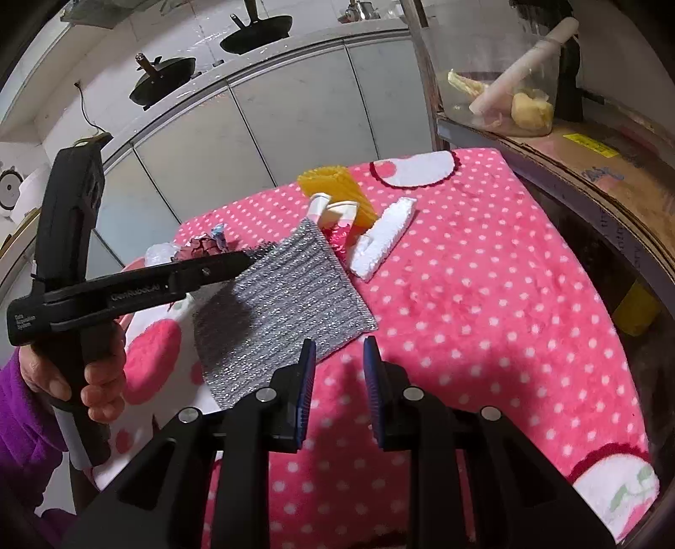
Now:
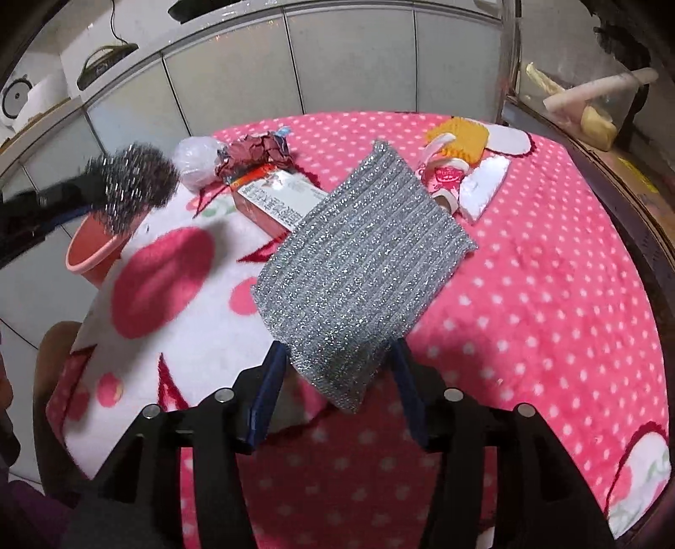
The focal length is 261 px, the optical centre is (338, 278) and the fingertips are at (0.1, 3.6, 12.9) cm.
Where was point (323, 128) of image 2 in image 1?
[259, 210]
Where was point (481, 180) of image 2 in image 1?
[379, 233]
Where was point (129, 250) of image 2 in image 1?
[125, 341]
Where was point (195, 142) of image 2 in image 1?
[158, 249]
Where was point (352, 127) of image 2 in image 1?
[281, 203]
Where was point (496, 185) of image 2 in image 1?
[397, 231]
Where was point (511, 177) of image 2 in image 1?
[424, 212]
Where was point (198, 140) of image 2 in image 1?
[160, 247]
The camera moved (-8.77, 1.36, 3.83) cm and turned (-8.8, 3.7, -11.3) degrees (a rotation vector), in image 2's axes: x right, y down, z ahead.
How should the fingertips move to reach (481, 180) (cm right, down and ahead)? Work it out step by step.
In image 1: (379, 233)
Lens distortion: too large to triangulate
Depth by eye: about 18.3 cm
Right of the camera: about 12.0 cm
Down from the camera: about -8.1 cm
From the fingertips = (right, down, depth) - fingertips = (12.0, -8.1, 18.3) - (0.1, 3.6, 12.9) = (11.9, -11.7, 5.4) cm
Between the fingers? no
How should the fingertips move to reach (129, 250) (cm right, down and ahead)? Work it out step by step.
In image 1: (125, 341)
Lens distortion: too large to triangulate
Depth by eye: about 19.4 cm
Right of the camera: about -20.6 cm
Down from the camera: about -2.7 cm
From the fingertips = (right, down, depth) - fingertips = (-20.6, -2.7, 19.4) - (0.1, 3.6, 12.9) = (-20.7, -6.3, 6.5) cm
Between the fingers? no
